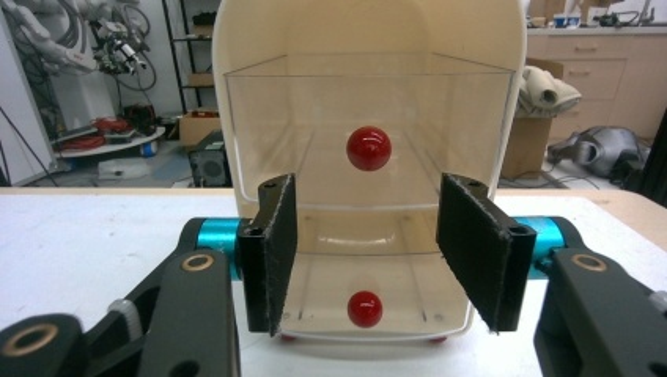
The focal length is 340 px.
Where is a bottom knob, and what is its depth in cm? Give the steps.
Location: (364, 308)
Opposite edges: (364, 291), (364, 327)
Apparent size = 327 − 291 = 36 px
Physical size ≈ 1.6 cm
Distance = focal length × physical size ÷ apparent size = 340 × 1.6 ÷ 36 = 15.1 cm
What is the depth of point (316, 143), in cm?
15.6
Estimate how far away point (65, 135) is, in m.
2.334
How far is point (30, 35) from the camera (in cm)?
214.5
